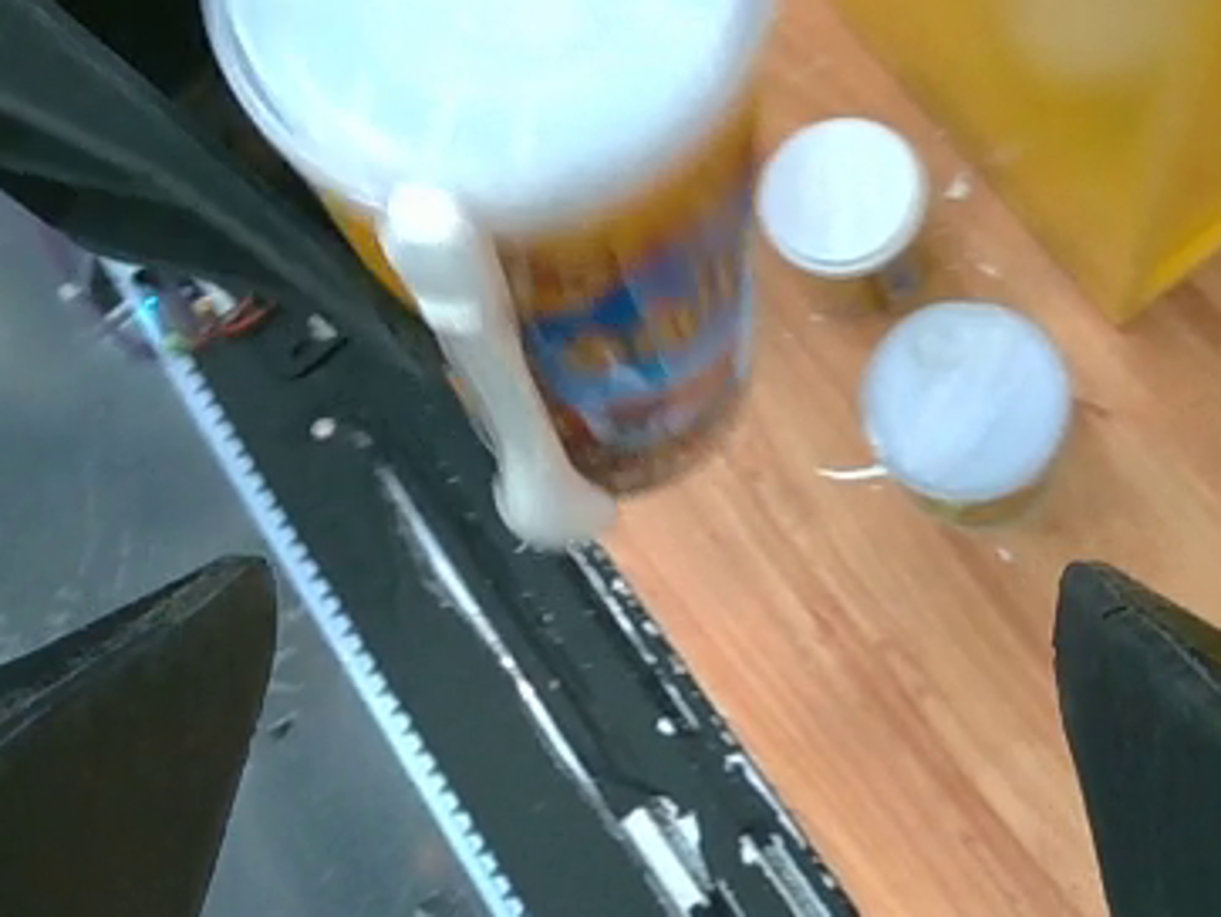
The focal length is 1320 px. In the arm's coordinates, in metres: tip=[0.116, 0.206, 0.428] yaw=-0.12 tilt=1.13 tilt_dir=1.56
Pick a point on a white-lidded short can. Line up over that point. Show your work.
White-lidded short can: pixel (841, 197)
Going straight down, the gripper lands at: (923, 718)
Error right in the image ≈ -0.019 m
Error up in the image ≈ 0.201 m
Image right, in the arm's axes = (cos(yaw), sin(yaw)) = (cos(-0.12), sin(-0.12)) = (0.993, -0.120)
Image up, in the arm's axes = (-sin(yaw), cos(yaw)) = (0.120, 0.993)
Move = error right * image right + error up * image up = -0.019 * (0.993, -0.120) + 0.201 * (0.120, 0.993) = (0.005, 0.202) m
Goal = tip + move = (0.116, 0.206) + (0.005, 0.202) = (0.121, 0.408) m
Length of the move = sqrt(0.005^2 + 0.202^2) = 0.202 m
Already lined up (within 0.02 m)? 0.202 >= 0.02, so no
